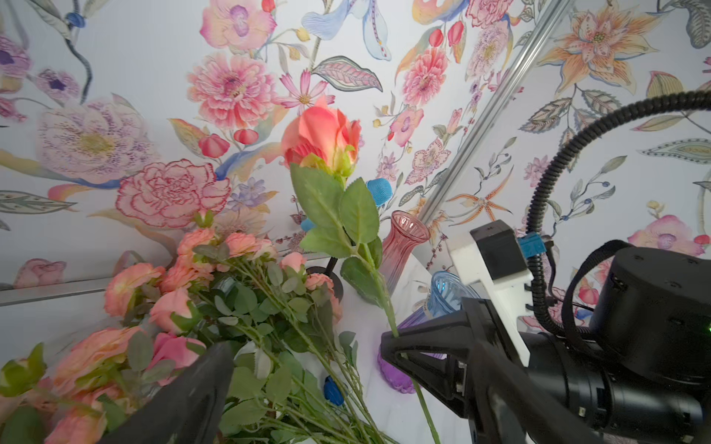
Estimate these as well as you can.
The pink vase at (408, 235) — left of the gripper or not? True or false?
false
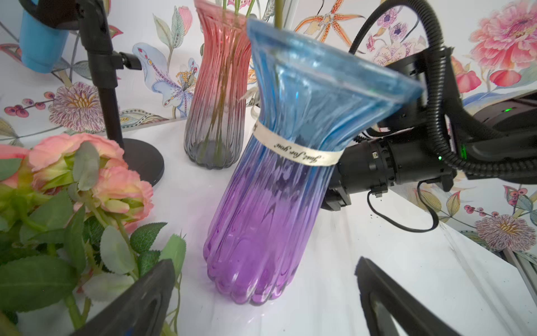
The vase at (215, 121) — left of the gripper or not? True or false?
true
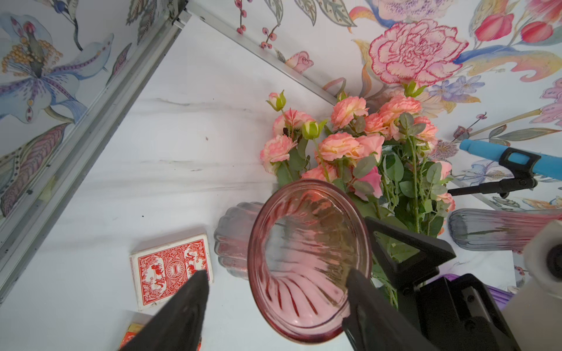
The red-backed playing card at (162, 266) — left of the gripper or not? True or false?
true
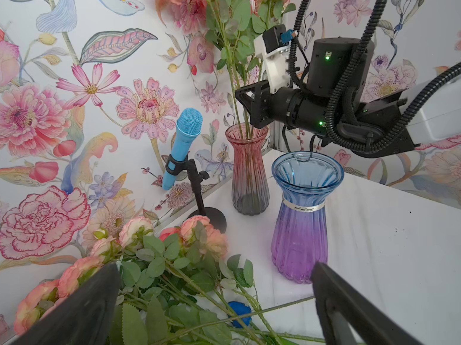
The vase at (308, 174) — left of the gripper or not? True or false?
false
